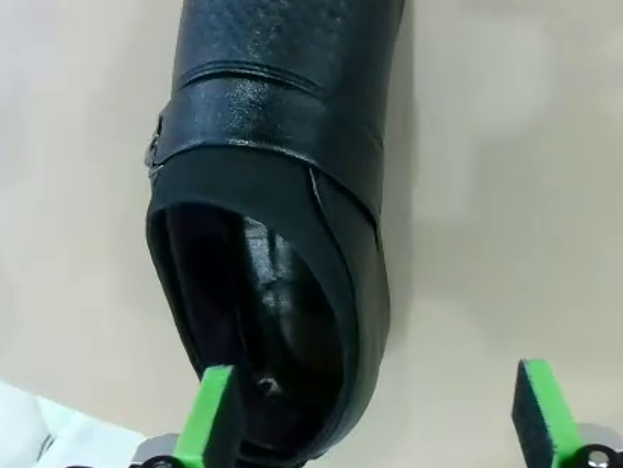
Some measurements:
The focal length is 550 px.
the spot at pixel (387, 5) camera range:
175 millimeters
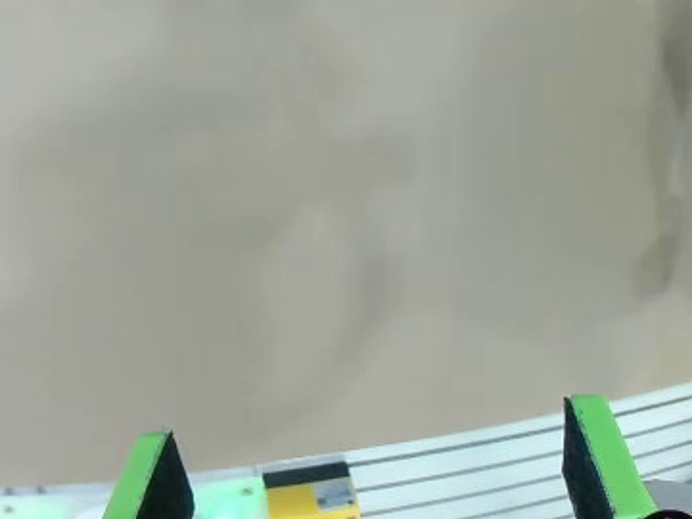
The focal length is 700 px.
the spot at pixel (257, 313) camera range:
363 millimeters
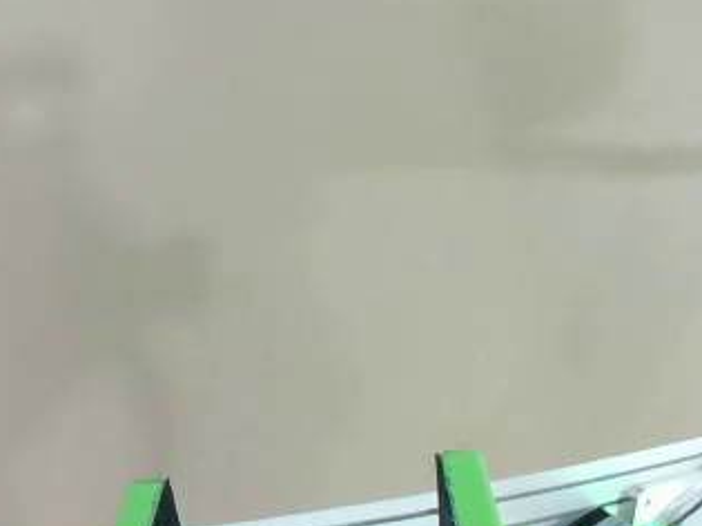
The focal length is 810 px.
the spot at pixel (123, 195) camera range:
369 millimeters
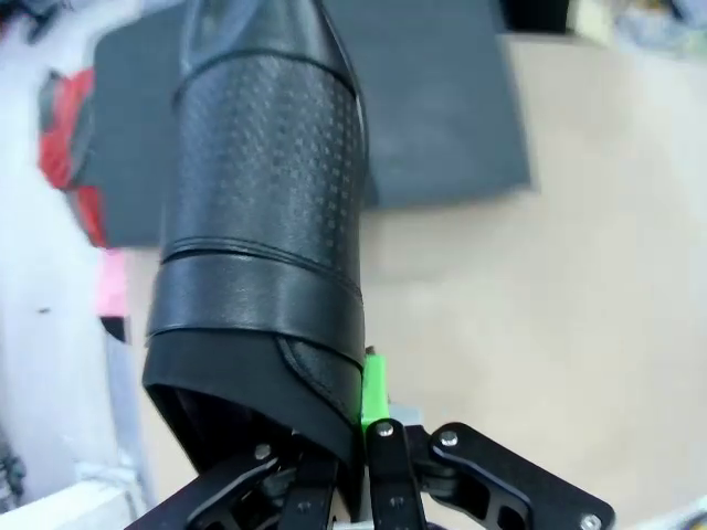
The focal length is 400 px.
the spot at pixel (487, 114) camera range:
323 millimeters
